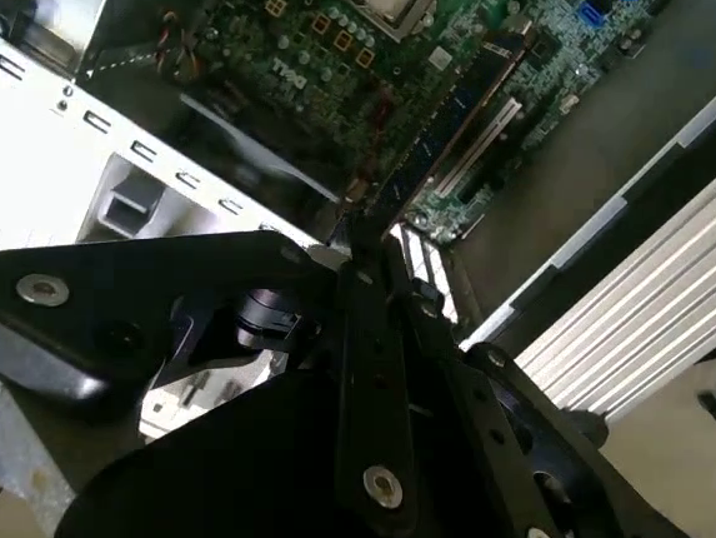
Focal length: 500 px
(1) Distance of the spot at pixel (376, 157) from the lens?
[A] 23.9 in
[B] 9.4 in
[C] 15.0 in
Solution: [C] 15.0 in
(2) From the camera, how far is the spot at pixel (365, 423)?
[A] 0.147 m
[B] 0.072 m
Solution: [B] 0.072 m
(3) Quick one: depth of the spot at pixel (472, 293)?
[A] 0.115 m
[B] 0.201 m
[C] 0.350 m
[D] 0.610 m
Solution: [C] 0.350 m
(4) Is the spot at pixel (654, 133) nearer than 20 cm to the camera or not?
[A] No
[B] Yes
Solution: [A] No
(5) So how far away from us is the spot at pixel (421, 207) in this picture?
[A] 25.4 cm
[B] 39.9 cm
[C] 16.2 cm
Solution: [B] 39.9 cm
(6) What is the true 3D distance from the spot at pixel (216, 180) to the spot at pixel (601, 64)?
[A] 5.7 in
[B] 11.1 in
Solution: [B] 11.1 in
